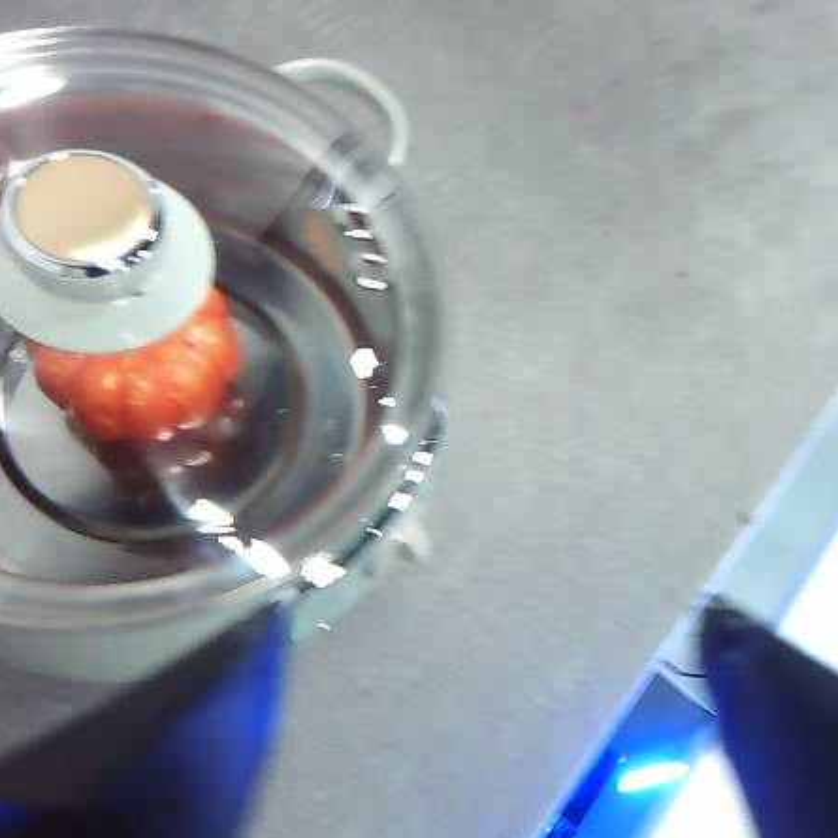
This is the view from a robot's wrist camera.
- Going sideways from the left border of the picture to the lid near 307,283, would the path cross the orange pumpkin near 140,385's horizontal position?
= yes
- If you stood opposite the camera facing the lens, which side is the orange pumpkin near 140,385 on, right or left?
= right
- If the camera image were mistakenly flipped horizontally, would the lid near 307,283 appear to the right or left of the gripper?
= right
